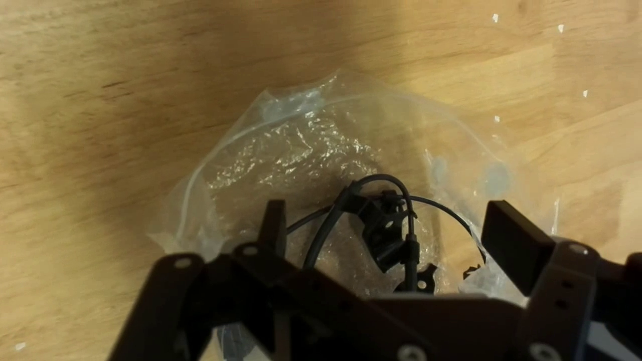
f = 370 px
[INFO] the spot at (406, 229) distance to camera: 28.7 cm
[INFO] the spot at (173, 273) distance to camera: 10.1 cm
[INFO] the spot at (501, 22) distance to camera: 29.7 cm
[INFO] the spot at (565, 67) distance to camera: 33.4 cm
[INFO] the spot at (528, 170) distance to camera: 34.5 cm
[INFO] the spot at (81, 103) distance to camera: 20.4 cm
